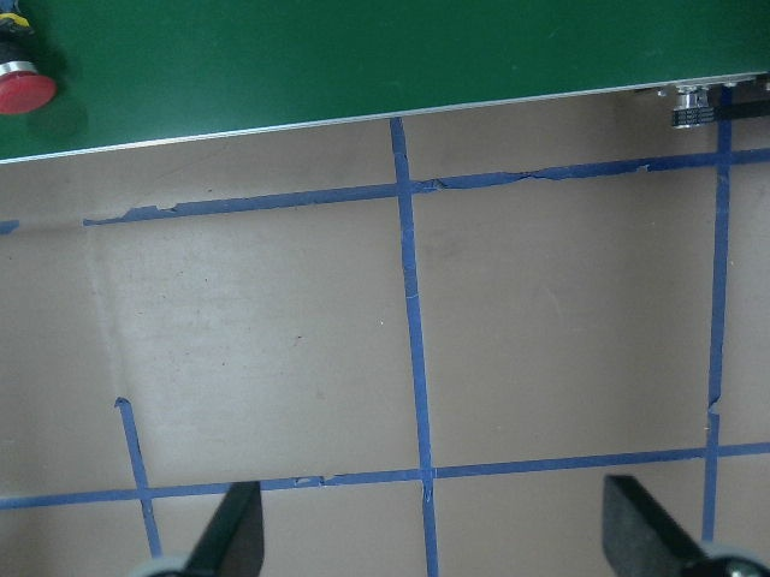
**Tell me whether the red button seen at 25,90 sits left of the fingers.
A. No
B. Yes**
B. Yes

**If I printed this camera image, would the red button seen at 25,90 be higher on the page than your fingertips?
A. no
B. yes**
B. yes

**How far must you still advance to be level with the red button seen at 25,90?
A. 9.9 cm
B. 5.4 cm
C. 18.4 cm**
C. 18.4 cm

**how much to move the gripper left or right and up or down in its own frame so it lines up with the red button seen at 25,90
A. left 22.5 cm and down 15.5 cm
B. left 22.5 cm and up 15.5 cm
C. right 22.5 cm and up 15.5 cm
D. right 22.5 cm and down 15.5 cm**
B. left 22.5 cm and up 15.5 cm

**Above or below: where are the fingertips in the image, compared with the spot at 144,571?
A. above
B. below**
A. above

